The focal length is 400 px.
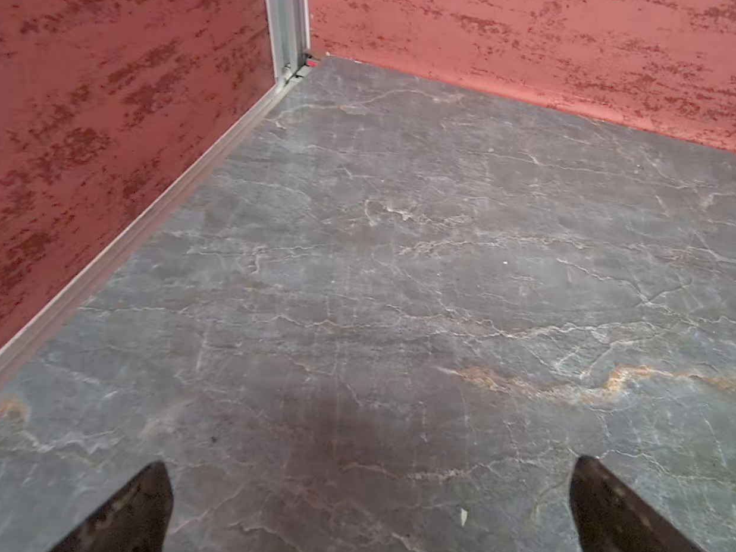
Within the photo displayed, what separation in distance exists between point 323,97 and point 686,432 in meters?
0.36

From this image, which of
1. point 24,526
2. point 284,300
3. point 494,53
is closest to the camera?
point 24,526

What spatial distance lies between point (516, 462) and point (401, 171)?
0.703ft

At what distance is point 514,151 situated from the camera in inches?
13.80

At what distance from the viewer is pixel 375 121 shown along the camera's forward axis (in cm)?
36.9

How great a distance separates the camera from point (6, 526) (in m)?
0.18

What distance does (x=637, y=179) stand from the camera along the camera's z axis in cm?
33.7

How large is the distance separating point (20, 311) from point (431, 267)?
278 millimetres

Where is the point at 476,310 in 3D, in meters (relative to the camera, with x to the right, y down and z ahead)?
(0.068, 0.019, 0.252)

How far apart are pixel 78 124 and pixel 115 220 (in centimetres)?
7.7

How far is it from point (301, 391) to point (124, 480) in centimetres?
8.6

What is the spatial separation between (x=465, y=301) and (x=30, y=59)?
293 mm

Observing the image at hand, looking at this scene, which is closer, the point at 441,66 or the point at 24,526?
the point at 24,526

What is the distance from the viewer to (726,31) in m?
0.33

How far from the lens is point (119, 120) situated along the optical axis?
0.30 m

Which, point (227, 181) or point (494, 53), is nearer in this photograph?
point (227, 181)

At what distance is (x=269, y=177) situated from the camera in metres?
0.31

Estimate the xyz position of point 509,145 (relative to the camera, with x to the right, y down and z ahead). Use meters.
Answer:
(0.128, -0.111, 0.357)

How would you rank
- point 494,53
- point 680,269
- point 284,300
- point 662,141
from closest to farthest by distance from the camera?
point 284,300, point 680,269, point 662,141, point 494,53

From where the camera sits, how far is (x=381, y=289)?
25.7 cm

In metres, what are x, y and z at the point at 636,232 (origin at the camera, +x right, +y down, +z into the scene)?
(0.202, -0.031, 0.299)

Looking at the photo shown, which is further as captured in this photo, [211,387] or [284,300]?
[284,300]

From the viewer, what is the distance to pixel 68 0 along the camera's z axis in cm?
23.8
